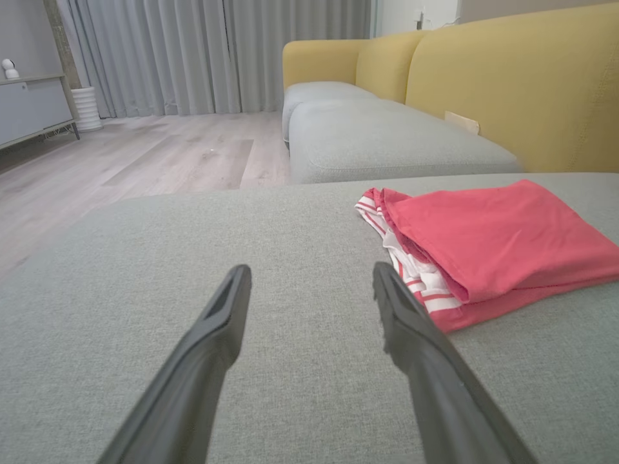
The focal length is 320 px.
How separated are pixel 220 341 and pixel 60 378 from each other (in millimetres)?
223

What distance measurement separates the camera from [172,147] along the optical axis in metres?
2.31

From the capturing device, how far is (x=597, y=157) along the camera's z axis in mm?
688

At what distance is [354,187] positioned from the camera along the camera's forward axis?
1.638 ft

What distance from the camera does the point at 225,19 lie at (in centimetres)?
331.5

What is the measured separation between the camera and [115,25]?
3232 millimetres

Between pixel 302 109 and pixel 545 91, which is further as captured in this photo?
pixel 302 109

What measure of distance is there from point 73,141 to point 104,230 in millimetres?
2849

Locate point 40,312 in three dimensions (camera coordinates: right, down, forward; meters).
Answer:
(-0.242, 0.073, 0.272)

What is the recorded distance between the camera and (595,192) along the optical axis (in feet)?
1.50

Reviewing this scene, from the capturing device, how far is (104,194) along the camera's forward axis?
152.6 cm

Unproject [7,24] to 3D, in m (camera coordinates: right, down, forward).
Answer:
(-2.321, -1.605, 2.319)

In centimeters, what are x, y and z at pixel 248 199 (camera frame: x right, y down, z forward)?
(-9.0, -4.8, 46.8)

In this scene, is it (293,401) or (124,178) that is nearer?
(293,401)

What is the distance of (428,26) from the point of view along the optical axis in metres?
2.08

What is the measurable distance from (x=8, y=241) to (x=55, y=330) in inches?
50.70

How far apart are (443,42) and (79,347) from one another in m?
1.53

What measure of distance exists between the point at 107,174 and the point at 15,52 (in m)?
1.72

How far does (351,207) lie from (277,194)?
0.414 feet

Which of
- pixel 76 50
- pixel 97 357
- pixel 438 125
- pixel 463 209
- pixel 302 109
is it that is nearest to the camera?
pixel 97 357

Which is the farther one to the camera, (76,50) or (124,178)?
(76,50)

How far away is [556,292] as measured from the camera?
262mm

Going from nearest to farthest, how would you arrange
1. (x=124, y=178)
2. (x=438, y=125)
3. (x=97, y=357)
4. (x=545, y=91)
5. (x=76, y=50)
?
1. (x=97, y=357)
2. (x=545, y=91)
3. (x=438, y=125)
4. (x=124, y=178)
5. (x=76, y=50)
